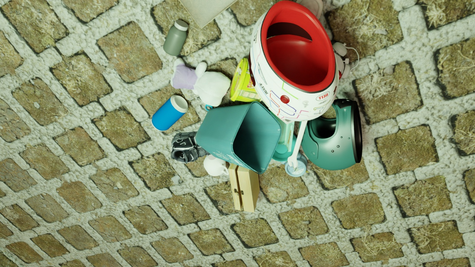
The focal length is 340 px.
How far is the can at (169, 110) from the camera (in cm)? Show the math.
Edge pixels: (184, 98), (155, 128)
Physical size ~ 15.5 cm
Size in the image = sqrt((184 - 155)**2 + (128 - 98)**2) = 42 px
Distance = focal length * physical size / size in the image = 340 * 15.5 / 42 = 125.5 cm
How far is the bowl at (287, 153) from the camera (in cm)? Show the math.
Edge pixels: (295, 135), (276, 160)
Physical size ~ 11.8 cm
Size in the image = sqrt((295 - 276)**2 + (160 - 135)**2) = 31 px
Distance = focal length * physical size / size in the image = 340 * 11.8 / 31 = 129.4 cm
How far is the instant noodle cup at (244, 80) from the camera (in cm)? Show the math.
Edge pixels: (244, 57), (258, 101)
Physical size ~ 15.1 cm
Size in the image = sqrt((258 - 244)**2 + (101 - 57)**2) = 46 px
Distance = focal length * physical size / size in the image = 340 * 15.1 / 46 = 111.6 cm
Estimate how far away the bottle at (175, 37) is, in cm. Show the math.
Edge pixels: (183, 20), (169, 54)
Physical size ~ 12.0 cm
Size in the image = sqrt((183 - 169)**2 + (54 - 20)**2) = 37 px
Distance = focal length * physical size / size in the image = 340 * 12.0 / 37 = 110.3 cm
